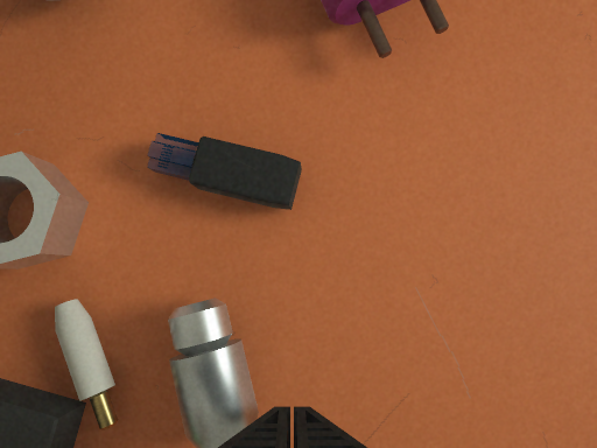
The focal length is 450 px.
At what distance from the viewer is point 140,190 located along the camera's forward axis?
150 mm

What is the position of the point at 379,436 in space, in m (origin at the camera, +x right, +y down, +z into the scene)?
(0.025, 0.066, 0.138)

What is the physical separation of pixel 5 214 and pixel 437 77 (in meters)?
0.152

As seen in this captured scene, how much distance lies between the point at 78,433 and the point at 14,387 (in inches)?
0.97

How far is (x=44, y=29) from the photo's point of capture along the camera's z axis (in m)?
0.158

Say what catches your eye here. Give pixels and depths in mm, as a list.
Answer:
- nut (49,215): 133 mm
- plug (85,359): 135 mm

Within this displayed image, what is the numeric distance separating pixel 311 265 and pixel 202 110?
64 millimetres

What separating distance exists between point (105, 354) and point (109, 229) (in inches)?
1.60

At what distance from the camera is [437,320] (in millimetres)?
141

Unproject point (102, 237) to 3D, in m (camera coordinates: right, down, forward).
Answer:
(-0.066, 0.004, 0.149)

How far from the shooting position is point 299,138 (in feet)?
0.489

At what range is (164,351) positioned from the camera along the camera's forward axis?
14.4 centimetres

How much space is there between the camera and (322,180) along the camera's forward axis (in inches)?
5.80

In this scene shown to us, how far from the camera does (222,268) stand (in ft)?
0.478

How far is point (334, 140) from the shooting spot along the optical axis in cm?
14.8
